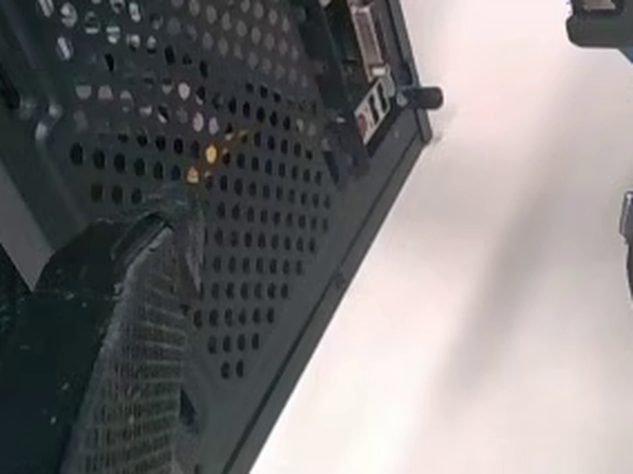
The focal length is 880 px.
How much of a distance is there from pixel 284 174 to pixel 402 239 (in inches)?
2.93

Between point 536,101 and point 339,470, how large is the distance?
194mm

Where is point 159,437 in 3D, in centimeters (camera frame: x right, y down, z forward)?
(-1.5, 1.9, 8.7)

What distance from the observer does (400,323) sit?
0.996 ft

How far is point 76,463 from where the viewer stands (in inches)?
2.54

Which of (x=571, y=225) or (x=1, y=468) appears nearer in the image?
(x=1, y=468)

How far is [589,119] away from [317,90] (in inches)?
5.18

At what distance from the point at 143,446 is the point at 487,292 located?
0.767ft

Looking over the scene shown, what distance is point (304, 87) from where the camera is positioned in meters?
0.286

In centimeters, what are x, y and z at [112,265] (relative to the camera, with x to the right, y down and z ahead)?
(-1.8, 0.2, 8.1)

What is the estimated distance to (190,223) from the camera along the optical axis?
99mm

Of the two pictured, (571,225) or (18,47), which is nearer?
(18,47)

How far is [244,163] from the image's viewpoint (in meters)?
0.259

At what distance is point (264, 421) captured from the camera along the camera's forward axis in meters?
0.277

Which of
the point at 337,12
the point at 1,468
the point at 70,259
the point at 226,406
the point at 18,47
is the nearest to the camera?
the point at 1,468

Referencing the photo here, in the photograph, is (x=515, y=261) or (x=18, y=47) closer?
(x=18, y=47)

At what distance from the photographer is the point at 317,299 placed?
30.3 cm

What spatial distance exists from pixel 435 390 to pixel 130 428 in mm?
210

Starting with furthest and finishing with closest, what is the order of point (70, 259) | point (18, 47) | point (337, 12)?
1. point (337, 12)
2. point (18, 47)
3. point (70, 259)

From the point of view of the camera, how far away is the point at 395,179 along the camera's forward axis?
353 mm

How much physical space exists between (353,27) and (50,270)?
0.247m

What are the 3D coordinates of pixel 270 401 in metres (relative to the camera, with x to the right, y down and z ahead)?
(-0.014, 0.051, 0.280)

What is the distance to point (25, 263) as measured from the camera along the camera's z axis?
201mm
